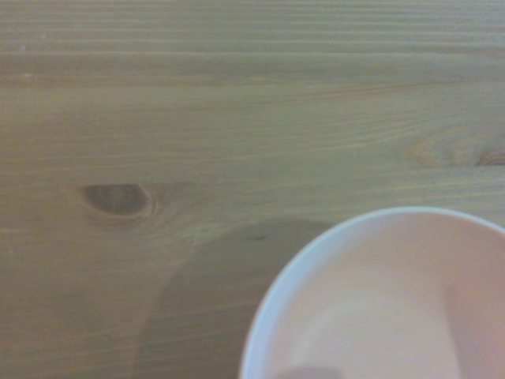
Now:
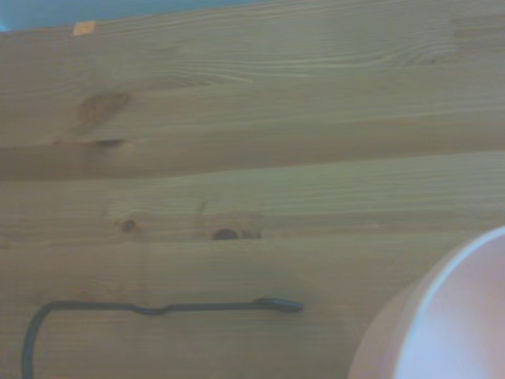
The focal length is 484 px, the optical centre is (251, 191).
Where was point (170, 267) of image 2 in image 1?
out of view
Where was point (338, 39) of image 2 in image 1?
out of view
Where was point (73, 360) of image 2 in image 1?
out of view
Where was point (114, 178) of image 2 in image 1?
out of view
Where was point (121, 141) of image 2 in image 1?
out of view
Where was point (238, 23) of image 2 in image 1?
out of view
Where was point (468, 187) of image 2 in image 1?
[169, 27]
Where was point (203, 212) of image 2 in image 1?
out of view
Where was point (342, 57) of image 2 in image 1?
out of view
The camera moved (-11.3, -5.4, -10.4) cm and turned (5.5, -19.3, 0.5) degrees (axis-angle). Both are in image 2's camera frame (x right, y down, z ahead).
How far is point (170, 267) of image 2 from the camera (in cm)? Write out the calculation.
Same point in image 1: out of view, so can't triangulate
Depth by eye ≈ 36.5 cm
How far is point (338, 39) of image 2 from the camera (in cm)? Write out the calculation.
Same point in image 1: out of view, so can't triangulate
Depth by eye ≈ 41.9 cm
